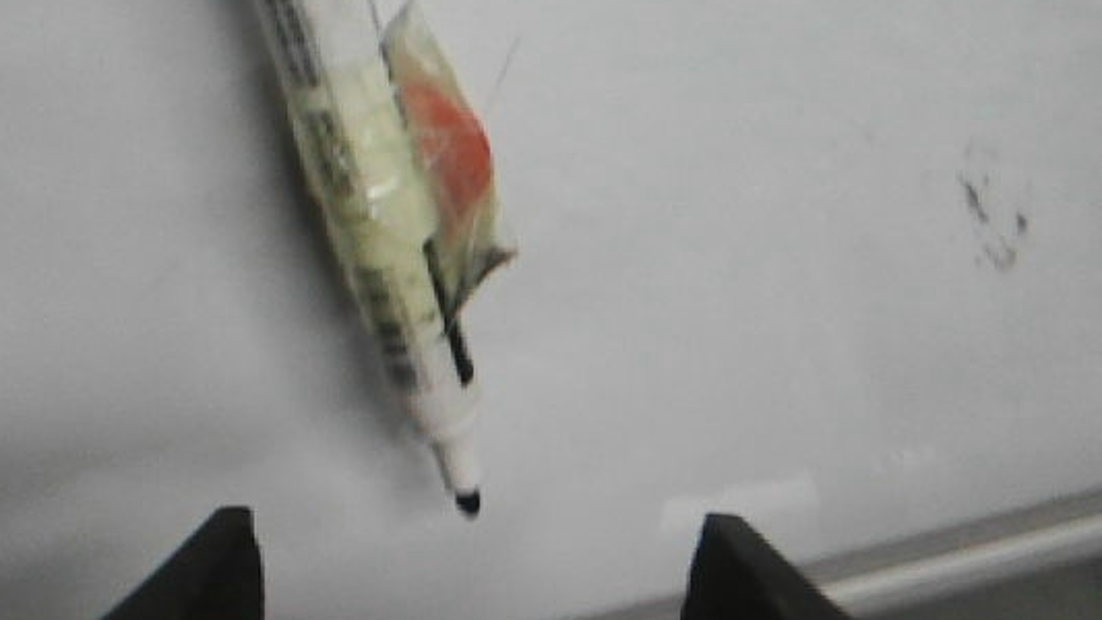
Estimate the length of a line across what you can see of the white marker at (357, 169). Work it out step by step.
True span ≈ 1.5 cm
Endpoints: (311, 185), (413, 152)
Span in the image = √((413 - 311)² + (185 - 152)²) = 107 px
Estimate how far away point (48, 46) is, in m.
0.148
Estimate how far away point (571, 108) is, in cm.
16.9
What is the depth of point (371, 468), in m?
0.193
